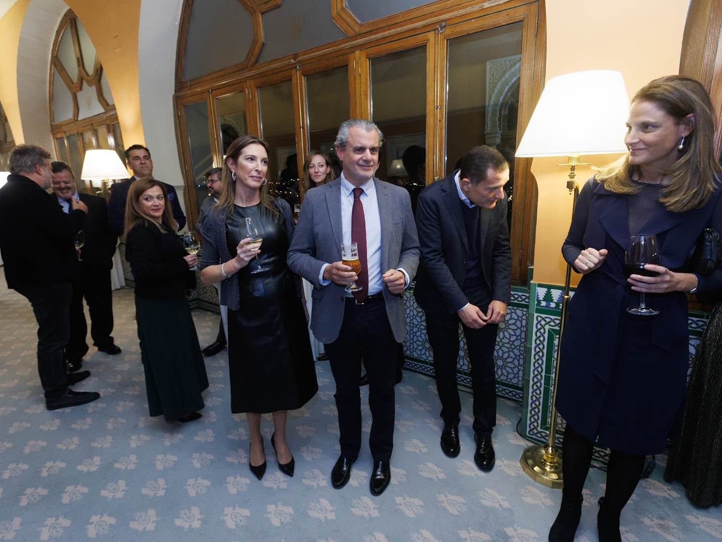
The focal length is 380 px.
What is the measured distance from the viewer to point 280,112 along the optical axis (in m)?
3.81

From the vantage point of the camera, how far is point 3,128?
27.3ft

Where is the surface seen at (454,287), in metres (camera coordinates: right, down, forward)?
(0.47, 0.08, 1.88)

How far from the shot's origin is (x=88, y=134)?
6158mm

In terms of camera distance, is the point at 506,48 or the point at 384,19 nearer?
the point at 506,48

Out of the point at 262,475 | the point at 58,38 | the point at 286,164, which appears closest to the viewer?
the point at 262,475

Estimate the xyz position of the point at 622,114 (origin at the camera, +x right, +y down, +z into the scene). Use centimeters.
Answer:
(100, -60, 143)

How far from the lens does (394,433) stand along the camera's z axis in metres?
2.39

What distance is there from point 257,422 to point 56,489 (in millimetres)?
1121

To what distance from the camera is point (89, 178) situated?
13.0ft

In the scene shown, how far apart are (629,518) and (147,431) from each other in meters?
2.73

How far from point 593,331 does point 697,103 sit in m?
0.78

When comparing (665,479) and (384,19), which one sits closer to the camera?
(665,479)

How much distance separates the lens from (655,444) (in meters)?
1.30

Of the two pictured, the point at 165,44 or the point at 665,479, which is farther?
the point at 165,44

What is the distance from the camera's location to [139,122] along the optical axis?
4458 mm

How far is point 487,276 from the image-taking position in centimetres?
199

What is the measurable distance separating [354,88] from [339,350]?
2.27 meters

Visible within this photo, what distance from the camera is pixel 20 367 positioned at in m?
3.56

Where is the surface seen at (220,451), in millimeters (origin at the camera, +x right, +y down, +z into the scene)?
(-829, 1071, 2267)

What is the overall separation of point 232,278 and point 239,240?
0.60ft

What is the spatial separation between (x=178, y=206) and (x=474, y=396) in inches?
128

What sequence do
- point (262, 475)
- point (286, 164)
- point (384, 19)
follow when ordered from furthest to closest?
point (286, 164) > point (384, 19) > point (262, 475)
